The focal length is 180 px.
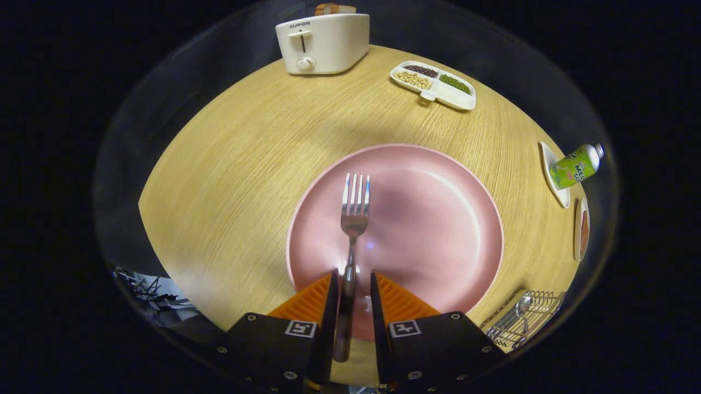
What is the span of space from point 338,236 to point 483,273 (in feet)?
0.512

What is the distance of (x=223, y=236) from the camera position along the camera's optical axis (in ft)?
0.550

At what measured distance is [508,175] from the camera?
0.623ft

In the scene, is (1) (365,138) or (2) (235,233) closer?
(2) (235,233)

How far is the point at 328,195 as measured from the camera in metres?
0.161

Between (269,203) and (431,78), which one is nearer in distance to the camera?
(269,203)

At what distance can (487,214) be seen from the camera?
0.497 ft

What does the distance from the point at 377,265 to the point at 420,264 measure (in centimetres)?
4.3

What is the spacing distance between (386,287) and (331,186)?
0.108 metres

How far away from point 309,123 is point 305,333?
24.3 centimetres

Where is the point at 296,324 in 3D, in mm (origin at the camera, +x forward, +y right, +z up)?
(63, -28, -66)

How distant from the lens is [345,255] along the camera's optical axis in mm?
156

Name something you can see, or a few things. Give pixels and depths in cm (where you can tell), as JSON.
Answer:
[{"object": "divided tray", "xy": [436, 85], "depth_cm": 22.5}, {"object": "pink plate", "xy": [438, 229], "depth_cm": 16.5}, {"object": "wire holder", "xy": [528, 317]}, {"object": "white toaster", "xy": [323, 44]}, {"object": "small white dish", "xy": [551, 181]}, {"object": "green can", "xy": [575, 167]}]

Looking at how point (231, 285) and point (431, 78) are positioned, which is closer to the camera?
point (231, 285)

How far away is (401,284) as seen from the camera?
0.150 m

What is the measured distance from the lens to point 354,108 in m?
0.217

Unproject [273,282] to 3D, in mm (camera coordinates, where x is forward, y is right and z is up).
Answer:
(156, -86, -93)

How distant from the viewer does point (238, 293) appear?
0.492 feet
